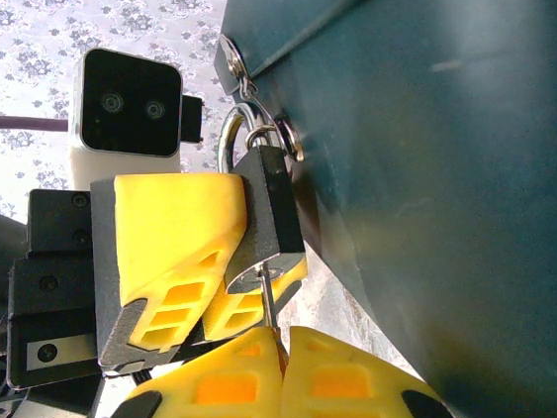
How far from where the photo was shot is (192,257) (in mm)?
91

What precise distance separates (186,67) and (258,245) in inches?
24.59

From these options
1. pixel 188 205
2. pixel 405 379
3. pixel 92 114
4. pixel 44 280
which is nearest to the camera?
pixel 405 379

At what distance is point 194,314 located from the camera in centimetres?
11.3

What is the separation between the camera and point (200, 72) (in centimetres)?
65.0

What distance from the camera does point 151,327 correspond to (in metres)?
0.109

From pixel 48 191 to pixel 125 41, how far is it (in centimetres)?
57.5

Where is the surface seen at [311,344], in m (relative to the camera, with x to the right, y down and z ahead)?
(0.007, 0.028, 0.082)

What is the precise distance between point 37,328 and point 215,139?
55.4 cm

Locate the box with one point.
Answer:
(434, 162)

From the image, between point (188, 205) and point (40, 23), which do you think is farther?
point (40, 23)

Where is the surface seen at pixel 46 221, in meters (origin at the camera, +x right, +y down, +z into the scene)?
(-0.083, 0.004, 0.137)

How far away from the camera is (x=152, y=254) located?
0.092 m

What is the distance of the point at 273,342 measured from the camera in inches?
3.27

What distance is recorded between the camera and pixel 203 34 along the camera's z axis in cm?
64.6

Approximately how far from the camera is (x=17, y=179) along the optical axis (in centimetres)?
60.5

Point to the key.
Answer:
(267, 306)

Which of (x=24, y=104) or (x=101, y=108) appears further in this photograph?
(x=24, y=104)

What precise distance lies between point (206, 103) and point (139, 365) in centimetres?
58.0
